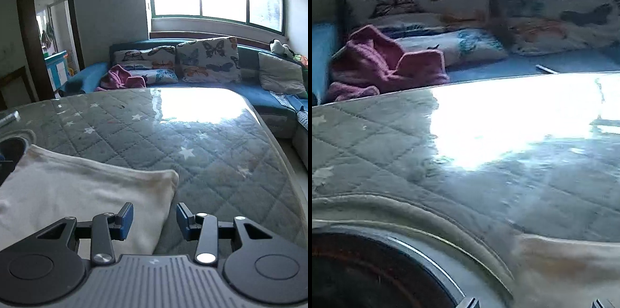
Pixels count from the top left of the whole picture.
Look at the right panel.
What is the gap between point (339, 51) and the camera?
1359mm

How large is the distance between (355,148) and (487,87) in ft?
0.56

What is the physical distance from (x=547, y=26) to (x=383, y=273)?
1579 millimetres

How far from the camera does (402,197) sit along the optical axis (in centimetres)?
28.3

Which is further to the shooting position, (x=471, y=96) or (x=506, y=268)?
(x=471, y=96)

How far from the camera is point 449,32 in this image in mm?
1550

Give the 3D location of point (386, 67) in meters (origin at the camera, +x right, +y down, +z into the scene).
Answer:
(-0.269, -0.288, 1.264)

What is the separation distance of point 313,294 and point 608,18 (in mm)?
1777

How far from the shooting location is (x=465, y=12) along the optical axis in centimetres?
158.8

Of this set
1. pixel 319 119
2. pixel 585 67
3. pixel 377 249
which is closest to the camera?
pixel 377 249

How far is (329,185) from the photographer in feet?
1.00

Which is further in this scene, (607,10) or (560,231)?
(607,10)

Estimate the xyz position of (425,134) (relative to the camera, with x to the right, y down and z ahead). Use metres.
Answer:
(-0.038, -0.018, 0.361)

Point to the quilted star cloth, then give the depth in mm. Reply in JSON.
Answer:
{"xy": [587, 168], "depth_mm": 297}

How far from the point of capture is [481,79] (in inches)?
53.77

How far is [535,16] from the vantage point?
162.4cm

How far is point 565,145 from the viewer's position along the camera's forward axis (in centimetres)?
32.6

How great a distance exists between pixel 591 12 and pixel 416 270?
5.558ft
